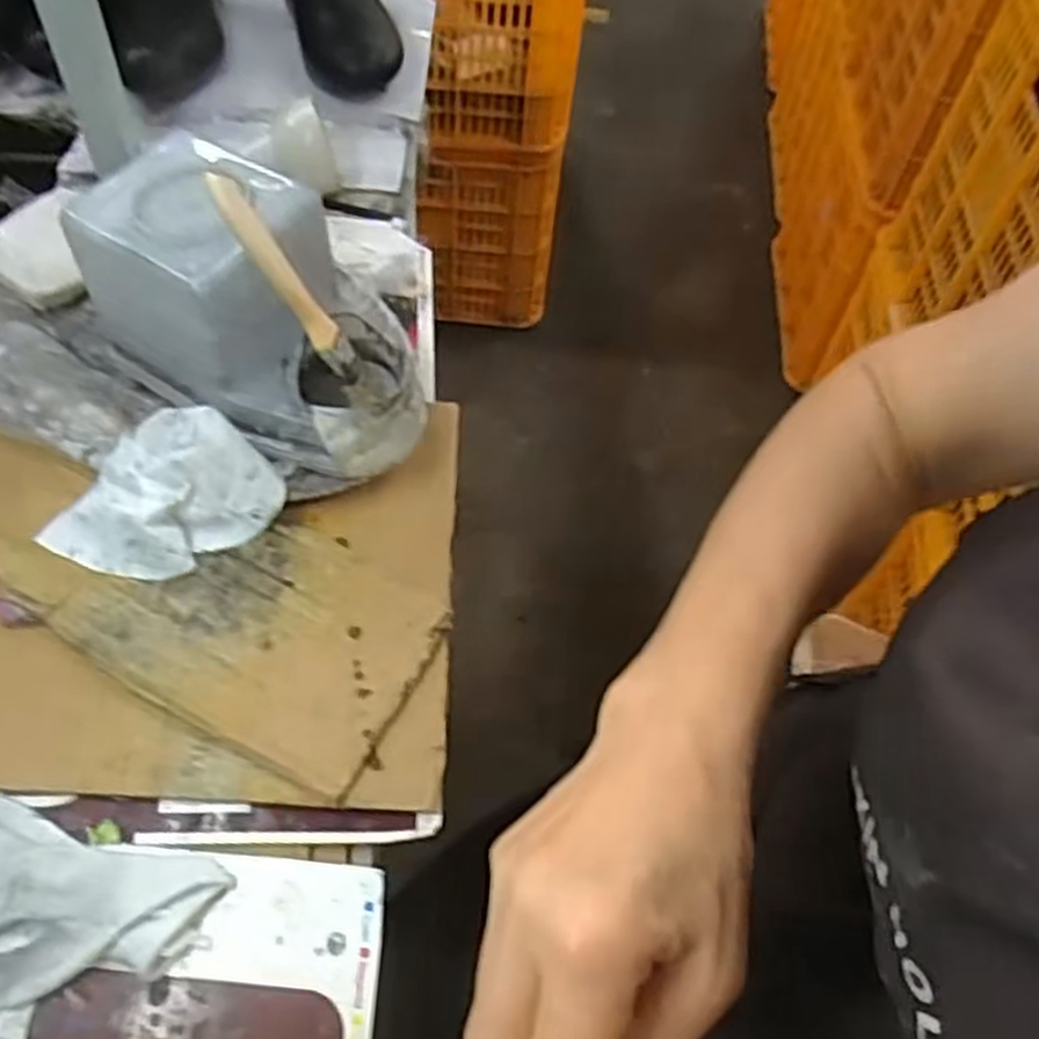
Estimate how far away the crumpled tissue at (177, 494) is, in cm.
50.0
